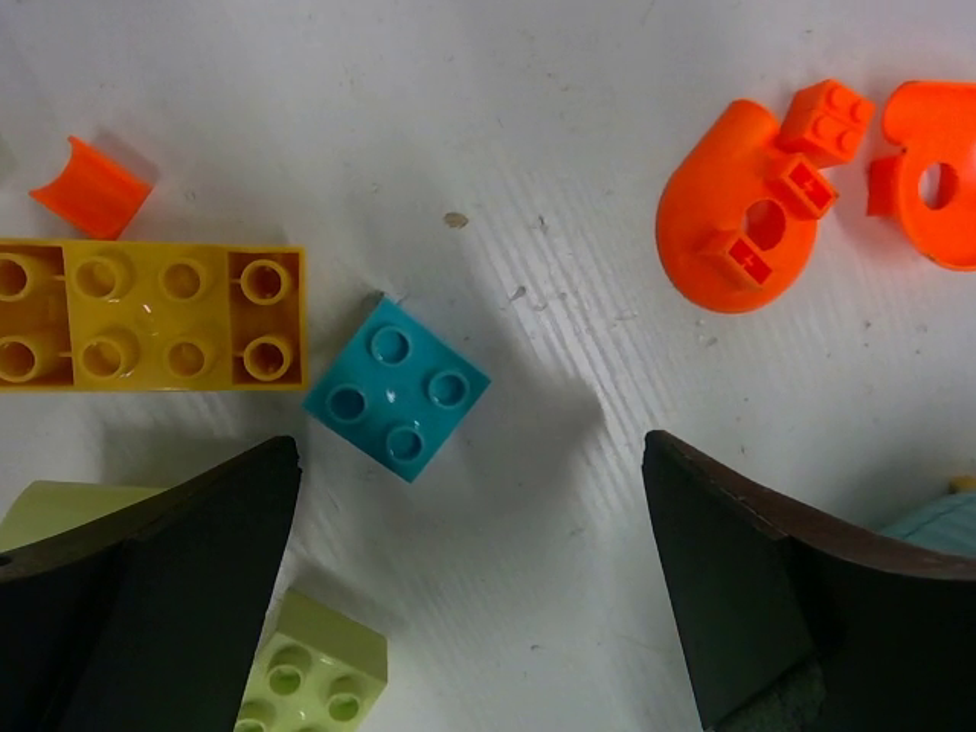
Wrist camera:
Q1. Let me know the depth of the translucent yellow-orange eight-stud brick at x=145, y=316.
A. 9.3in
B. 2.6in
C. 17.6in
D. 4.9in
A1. D

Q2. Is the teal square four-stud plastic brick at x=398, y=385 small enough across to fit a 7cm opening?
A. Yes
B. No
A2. A

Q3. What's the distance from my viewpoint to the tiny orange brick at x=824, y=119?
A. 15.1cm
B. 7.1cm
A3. A

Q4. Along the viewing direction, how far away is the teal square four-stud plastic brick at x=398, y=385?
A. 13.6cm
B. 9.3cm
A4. A

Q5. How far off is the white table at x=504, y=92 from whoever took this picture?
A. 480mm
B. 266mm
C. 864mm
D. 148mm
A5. D

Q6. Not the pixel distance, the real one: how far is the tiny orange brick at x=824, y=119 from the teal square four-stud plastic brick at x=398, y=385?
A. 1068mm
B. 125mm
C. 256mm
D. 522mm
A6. B

